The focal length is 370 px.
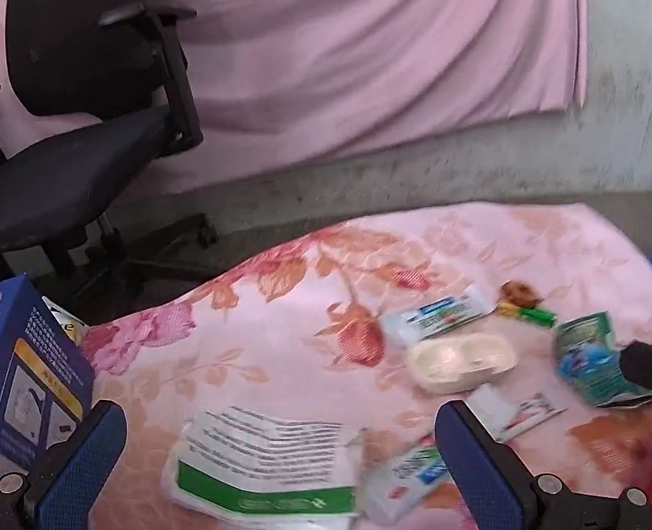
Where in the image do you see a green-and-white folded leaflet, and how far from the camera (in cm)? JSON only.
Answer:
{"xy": [270, 459], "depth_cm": 13.0}

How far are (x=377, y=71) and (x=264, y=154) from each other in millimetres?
374

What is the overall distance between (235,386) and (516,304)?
0.176 metres

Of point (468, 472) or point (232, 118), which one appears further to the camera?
point (232, 118)

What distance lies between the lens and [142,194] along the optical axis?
91.1 cm

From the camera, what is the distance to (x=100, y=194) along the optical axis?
1.290 feet

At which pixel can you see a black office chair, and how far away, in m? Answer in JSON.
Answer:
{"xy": [83, 134], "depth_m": 0.570}

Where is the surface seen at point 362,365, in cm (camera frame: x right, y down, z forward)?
(1.9, 5.0, 17.9)

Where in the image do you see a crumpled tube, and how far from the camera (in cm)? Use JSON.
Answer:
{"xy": [402, 477], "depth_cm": 12.3}

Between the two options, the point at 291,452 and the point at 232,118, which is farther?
the point at 232,118

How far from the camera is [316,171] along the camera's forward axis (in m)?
1.082

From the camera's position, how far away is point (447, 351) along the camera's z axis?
0.569ft

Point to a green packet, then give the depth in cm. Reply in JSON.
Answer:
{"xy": [589, 363], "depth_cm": 17.0}

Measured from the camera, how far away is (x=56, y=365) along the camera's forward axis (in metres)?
0.129

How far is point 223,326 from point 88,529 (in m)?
0.138

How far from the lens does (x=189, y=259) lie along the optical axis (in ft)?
3.474

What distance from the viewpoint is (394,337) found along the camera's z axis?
0.195m

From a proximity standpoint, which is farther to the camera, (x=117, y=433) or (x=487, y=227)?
(x=487, y=227)

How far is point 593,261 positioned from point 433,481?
0.782ft

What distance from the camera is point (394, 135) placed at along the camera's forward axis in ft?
3.223

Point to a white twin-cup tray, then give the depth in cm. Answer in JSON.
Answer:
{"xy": [459, 363], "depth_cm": 16.9}

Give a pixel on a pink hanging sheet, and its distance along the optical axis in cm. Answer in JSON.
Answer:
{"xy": [336, 14], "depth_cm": 75.4}

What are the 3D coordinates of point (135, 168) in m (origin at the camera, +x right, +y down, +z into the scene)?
(-0.268, -0.146, 0.471)
